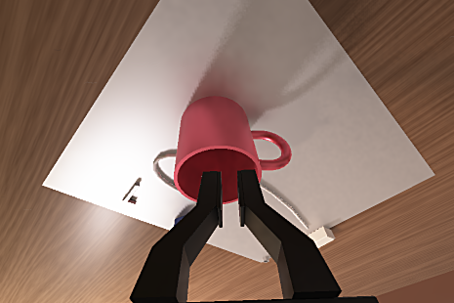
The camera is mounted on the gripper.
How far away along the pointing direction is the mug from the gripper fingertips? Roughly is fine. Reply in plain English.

Estimated 6 cm.

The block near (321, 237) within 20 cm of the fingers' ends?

No

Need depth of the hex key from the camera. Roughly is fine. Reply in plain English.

About 31 cm.

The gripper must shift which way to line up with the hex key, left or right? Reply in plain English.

Pretty sure it's left.

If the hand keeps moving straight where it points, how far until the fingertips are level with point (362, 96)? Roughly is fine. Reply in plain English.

13 cm forward.

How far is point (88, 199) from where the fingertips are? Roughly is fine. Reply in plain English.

I'd put it at 28 cm.

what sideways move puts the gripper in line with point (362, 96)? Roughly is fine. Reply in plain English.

15 cm right, more or less.

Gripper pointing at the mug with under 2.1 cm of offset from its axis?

Yes

